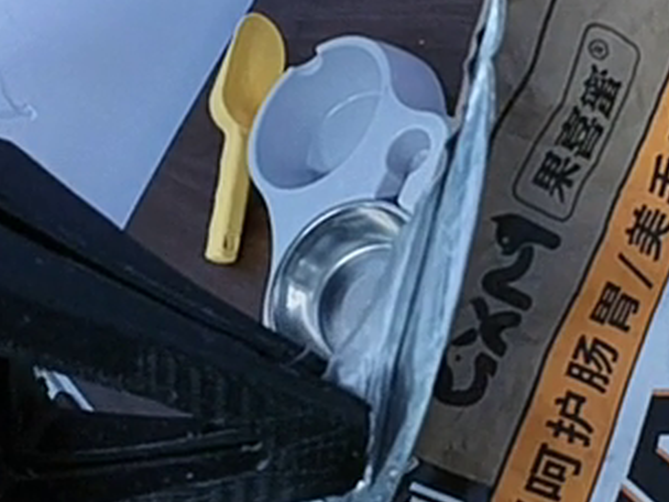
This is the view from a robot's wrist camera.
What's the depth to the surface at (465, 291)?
Estimated at 0.143 metres.
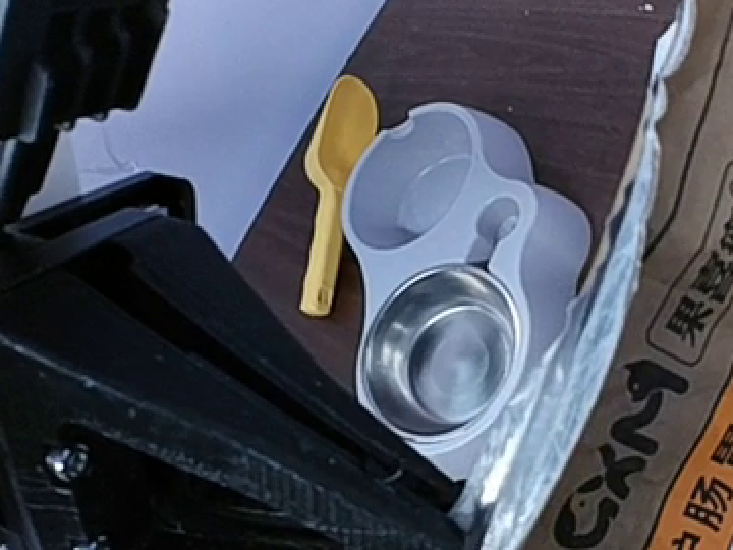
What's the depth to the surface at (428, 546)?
Estimated at 0.093 metres.
